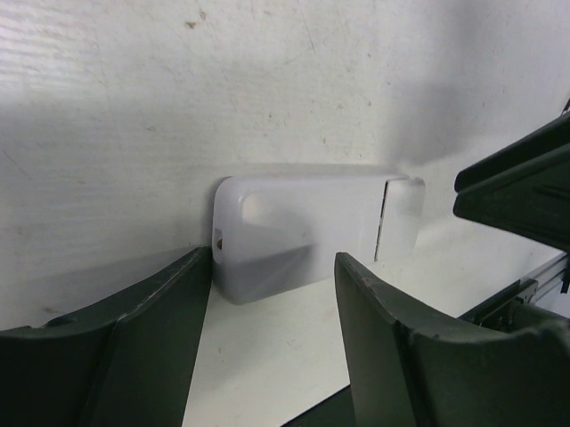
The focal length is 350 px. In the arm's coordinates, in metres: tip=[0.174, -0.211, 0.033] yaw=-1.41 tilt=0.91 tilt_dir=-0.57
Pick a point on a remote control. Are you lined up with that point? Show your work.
Remote control: pixel (311, 221)
Going straight down, the gripper lands at: (270, 257)
Gap right in the picture ≈ 0.023 m
Gap up in the picture ≈ 0.011 m
Picture right, in the arm's axes = (cos(yaw), sin(yaw)) = (cos(-1.41), sin(-1.41)) = (0.160, -0.987)
Picture up, in the arm's axes = (-sin(yaw), cos(yaw)) = (0.987, 0.160)
Move = gap right · picture right + gap up · picture up = 0.023 · (0.160, -0.987) + 0.011 · (0.987, 0.160) = (0.015, -0.021) m
New position = tip + move = (0.174, -0.211) + (0.015, -0.021) = (0.189, -0.232) m
Distance to move = √(0.015² + (-0.021)²) = 0.026 m
Lined up (within 0.02 m)? 0.026 ≥ 0.02, so no
